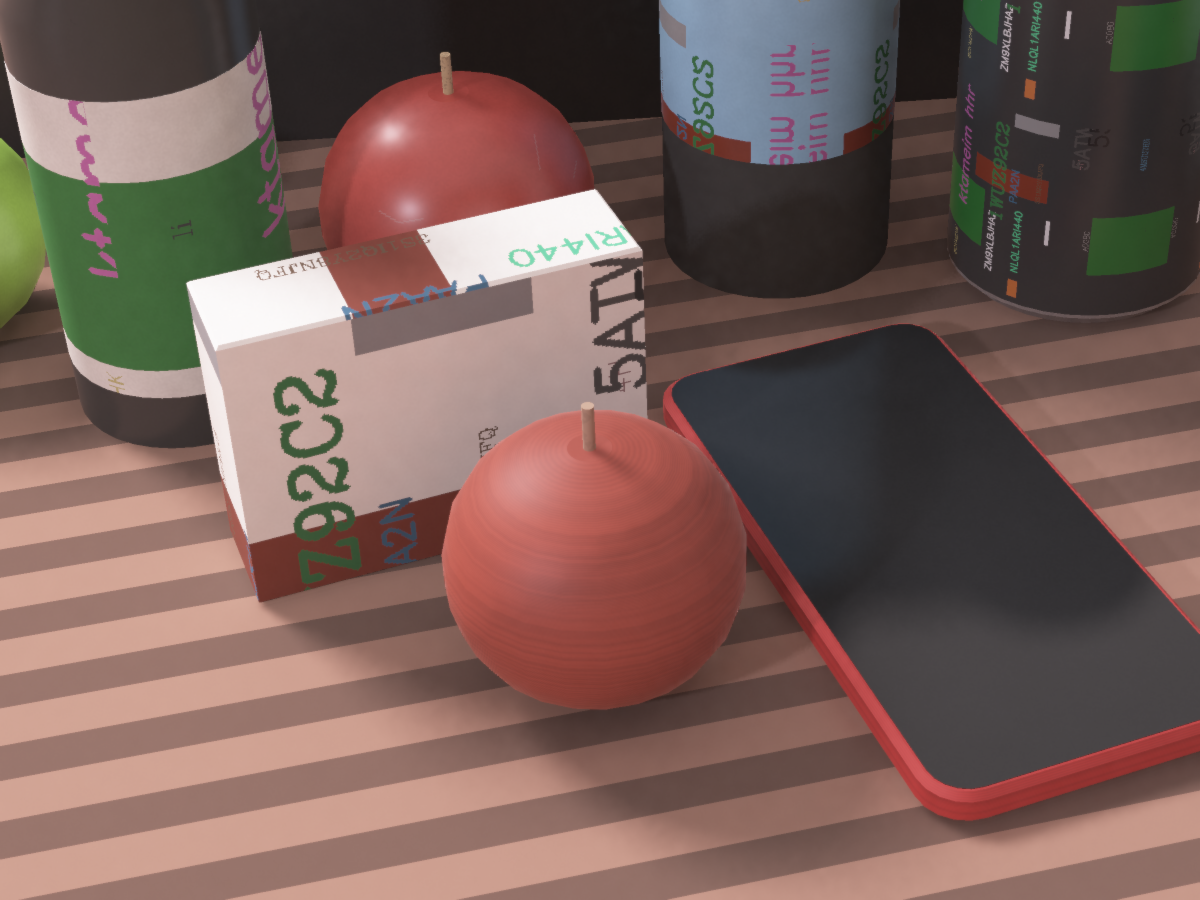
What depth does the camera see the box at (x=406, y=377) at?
18.3 in
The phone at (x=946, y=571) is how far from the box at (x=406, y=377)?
4.8 in
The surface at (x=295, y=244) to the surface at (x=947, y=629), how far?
9.1 in
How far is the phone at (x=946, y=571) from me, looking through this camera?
18.7 in
